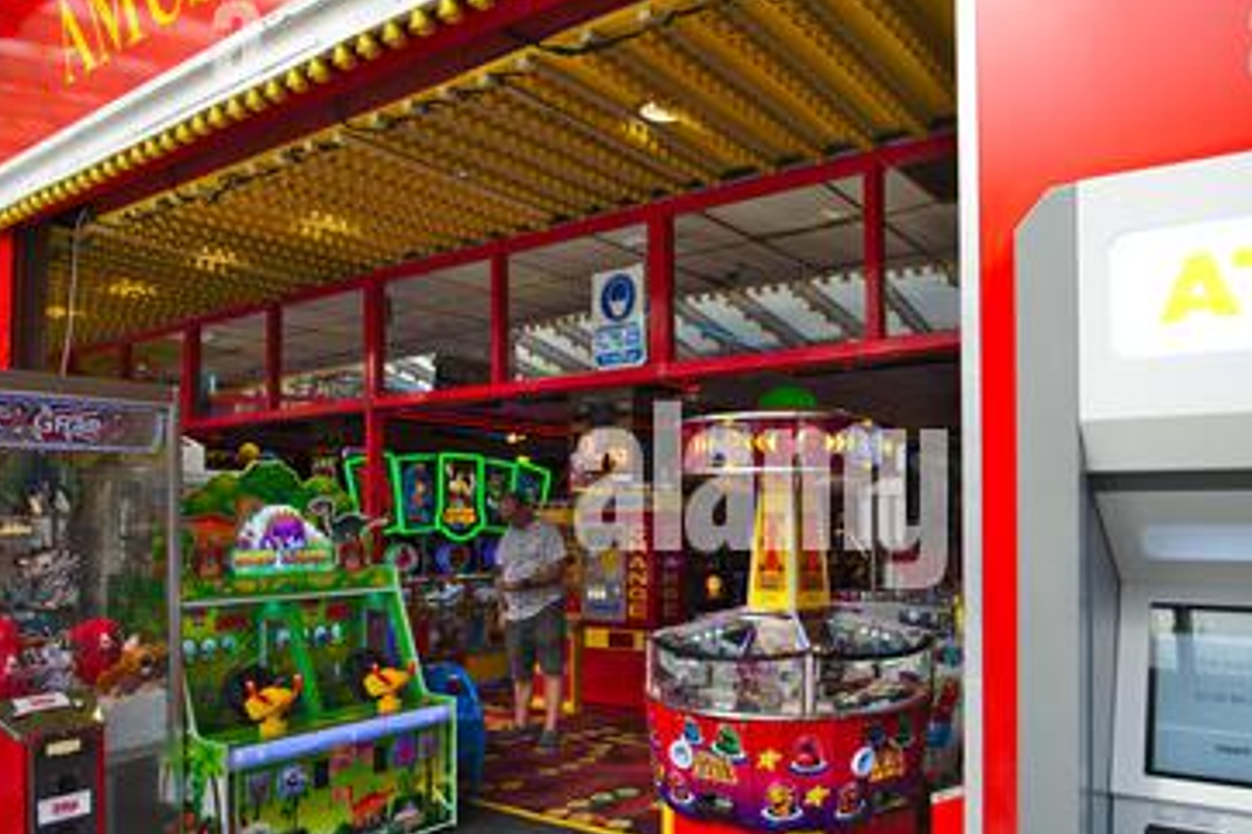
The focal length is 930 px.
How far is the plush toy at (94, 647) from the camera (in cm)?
347.7
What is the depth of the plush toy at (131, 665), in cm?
355.7
